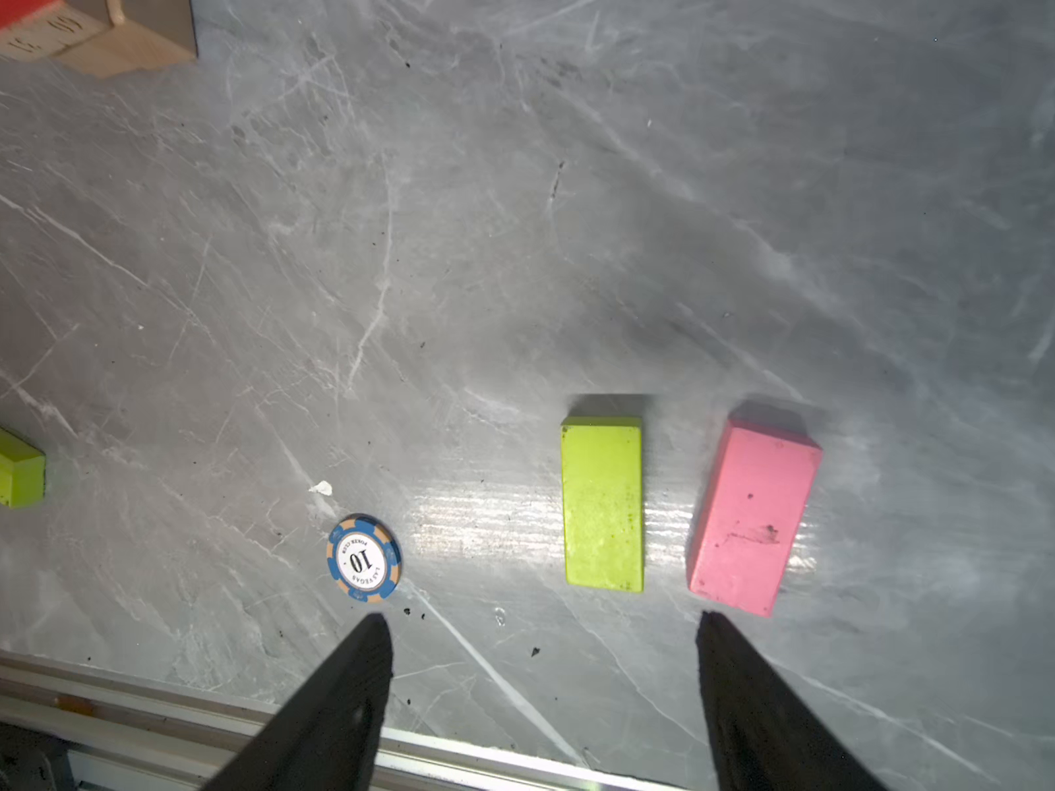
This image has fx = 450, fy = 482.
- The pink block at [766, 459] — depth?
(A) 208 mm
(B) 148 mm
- B
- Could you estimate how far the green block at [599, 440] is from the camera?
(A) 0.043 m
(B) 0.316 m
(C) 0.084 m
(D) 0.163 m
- D
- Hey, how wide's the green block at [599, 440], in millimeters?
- 29 mm
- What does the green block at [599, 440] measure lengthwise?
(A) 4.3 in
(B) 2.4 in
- B
